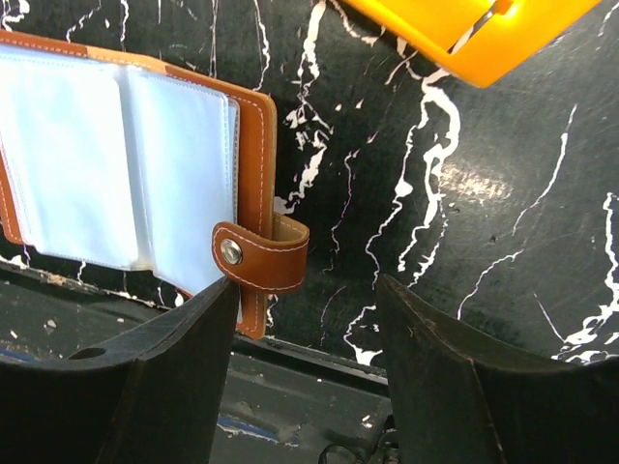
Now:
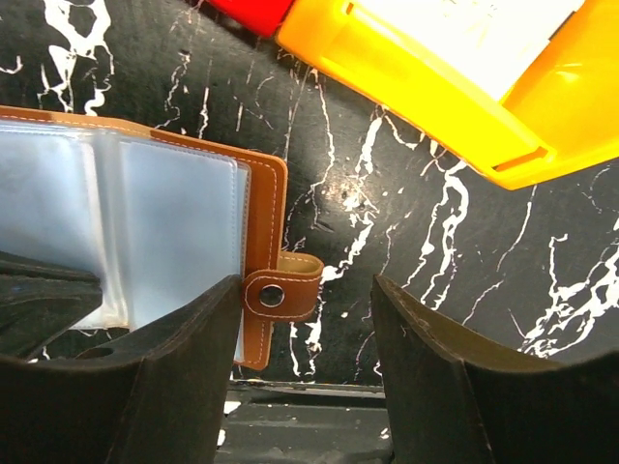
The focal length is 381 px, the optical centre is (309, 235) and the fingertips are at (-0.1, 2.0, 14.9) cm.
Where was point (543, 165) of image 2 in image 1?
[506, 29]
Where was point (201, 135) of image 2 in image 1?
[124, 29]
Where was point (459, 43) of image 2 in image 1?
out of view
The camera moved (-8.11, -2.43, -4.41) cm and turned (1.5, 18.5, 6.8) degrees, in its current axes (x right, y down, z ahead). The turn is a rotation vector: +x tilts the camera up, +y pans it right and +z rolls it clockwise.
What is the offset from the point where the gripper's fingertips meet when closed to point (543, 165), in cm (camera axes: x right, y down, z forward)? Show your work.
Match in image 1: (506, 29)
Lens distortion: small
Without the rotation = (506, 29) rotated by (-1.5, -18.5, -6.8) degrees = (345, 47)
Parallax in x = 345 - 543 = -198 px
Pixels from centre = 345 - 309 = 36 px
Depth = (focal length * move right - pixels from centre * move ahead) / parallax = (381 * (-8.11) - 36 * (-4.41)) / (-198) = (-3089.91 - (-158.76)) / (-198) = -2931.15 / (-198) = 14.8 cm
Right of the camera = (x - centre x) * depth / focal length = (543 - 309) * 14.8 / 381 = 9.1 cm
Down from the camera = (y - centre y) * depth / focal length = (165 - 235) * 14.8 / 381 = -2.7 cm
Offset = (right, down, depth) - fingertips = (9.1, -2.7, 14.8) - (-0.1, 2.0, 14.9) = (9.2, -4.7, -0.1) cm
Between the fingers? no
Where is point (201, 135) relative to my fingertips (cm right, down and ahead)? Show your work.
Match in image 1: (124, 29)
Lens distortion: small
Without the rotation = (124, 29) rotated by (-1.5, -18.5, -6.8) degrees = (-91, 26)
Parallax in x = -91 - 201 = -292 px
Pixels from centre = -91 - 309 = -400 px
Depth = (focal length * move right - pixels from centre * move ahead) / parallax = (381 * (-8.11) - (-400) * (-4.41)) / (-292) = (-3089.91 - 1764) / (-292) = -4853.91 / (-292) = 16.6 cm
Right of the camera = (x - centre x) * depth / focal length = (201 - 309) * 16.6 / 381 = -4.7 cm
Down from the camera = (y - centre y) * depth / focal length = (135 - 235) * 16.6 / 381 = -4.4 cm
Offset = (right, down, depth) - fingertips = (-4.7, -4.4, 16.6) - (-0.1, 2.0, 14.9) = (-4.6, -6.4, 1.7) cm
Between the fingers? no
